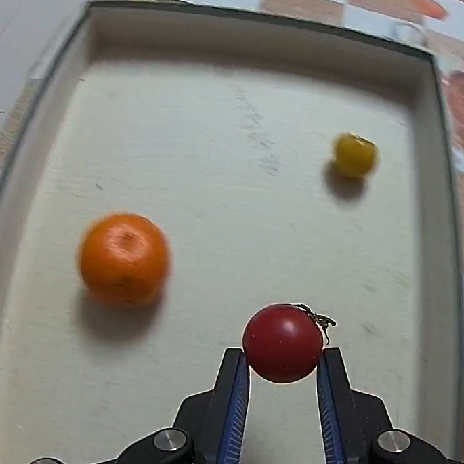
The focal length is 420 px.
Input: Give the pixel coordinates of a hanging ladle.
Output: not in view
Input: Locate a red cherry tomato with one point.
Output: (283, 344)
